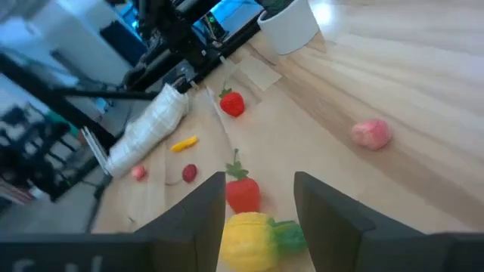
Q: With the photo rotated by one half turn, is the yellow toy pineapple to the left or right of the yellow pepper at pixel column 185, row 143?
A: Left
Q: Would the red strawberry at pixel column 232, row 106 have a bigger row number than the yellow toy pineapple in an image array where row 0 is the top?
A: No
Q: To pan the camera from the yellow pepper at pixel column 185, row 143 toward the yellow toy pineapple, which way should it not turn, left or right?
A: Left
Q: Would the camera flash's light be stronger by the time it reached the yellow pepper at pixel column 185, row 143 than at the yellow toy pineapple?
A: No
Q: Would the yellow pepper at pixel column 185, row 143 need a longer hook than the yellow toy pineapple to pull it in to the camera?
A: Yes
